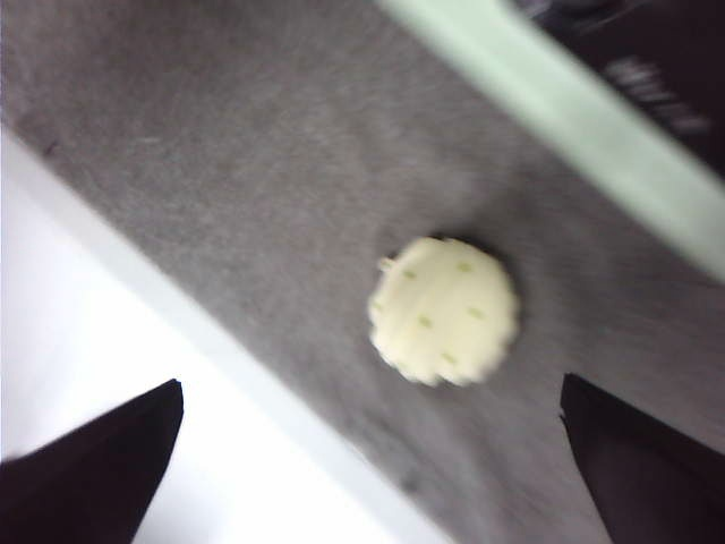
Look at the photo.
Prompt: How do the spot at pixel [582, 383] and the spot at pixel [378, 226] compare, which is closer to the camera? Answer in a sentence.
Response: Between the spot at pixel [582, 383] and the spot at pixel [378, 226], the one that comes first in depth is the spot at pixel [582, 383].

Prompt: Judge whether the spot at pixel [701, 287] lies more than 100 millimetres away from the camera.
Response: yes

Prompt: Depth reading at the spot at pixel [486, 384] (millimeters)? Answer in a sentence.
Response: The distance between the camera and the spot at pixel [486, 384] comes out to 212 millimetres.

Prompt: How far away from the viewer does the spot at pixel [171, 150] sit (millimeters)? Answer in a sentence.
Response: The spot at pixel [171, 150] is at a depth of 227 millimetres.

